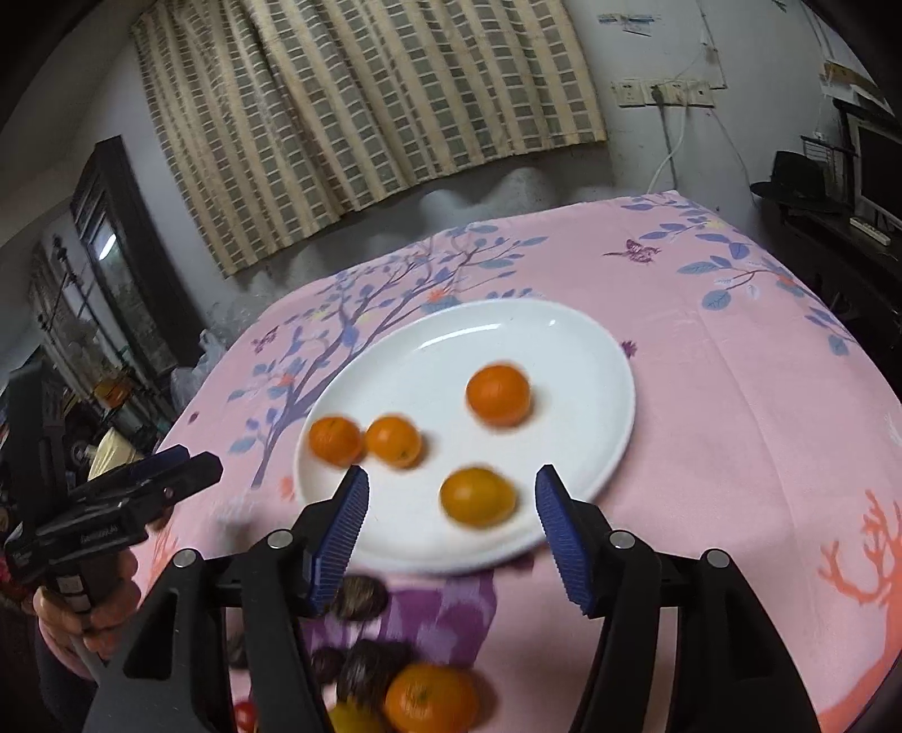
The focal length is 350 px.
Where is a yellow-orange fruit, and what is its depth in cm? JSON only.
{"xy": [478, 497], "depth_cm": 16.9}
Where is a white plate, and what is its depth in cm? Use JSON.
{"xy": [564, 350], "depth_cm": 26.6}
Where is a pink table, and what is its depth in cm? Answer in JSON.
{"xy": [733, 395], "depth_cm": 17.8}
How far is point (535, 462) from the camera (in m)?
0.212
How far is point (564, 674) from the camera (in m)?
0.114
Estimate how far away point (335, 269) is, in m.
1.150
